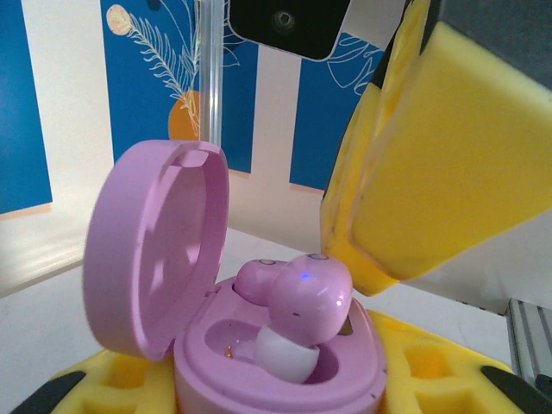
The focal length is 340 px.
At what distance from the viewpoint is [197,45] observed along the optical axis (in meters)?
0.79

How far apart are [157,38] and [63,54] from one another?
0.20 meters

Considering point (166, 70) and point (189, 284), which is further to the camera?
point (166, 70)

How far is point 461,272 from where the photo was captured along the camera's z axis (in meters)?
0.68

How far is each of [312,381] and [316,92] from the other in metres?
0.73

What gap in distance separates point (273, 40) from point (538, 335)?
2.149ft

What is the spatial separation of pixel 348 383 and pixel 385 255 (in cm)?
2.2

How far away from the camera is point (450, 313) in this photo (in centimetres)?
58.1

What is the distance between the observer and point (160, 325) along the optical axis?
2.69 inches

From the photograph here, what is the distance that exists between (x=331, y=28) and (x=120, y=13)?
644 mm

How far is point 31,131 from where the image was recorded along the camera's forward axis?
528 mm

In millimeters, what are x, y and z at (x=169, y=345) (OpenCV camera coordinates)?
(-20, 27, 64)

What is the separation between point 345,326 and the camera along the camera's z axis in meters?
0.07

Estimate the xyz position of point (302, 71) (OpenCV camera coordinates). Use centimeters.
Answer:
(5.5, -29.1, 73.5)

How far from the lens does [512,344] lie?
0.52 metres

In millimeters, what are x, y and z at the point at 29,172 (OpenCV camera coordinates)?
(-397, -52, 539)

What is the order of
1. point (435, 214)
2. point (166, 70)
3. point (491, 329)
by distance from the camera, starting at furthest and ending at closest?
point (166, 70) > point (491, 329) > point (435, 214)

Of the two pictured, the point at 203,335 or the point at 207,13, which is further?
the point at 207,13

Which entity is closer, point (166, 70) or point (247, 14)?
point (247, 14)

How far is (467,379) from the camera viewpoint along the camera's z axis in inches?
2.41

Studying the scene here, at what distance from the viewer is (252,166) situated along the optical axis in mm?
860

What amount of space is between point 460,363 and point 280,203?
2.567ft

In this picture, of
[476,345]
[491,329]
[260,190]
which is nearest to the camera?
[476,345]
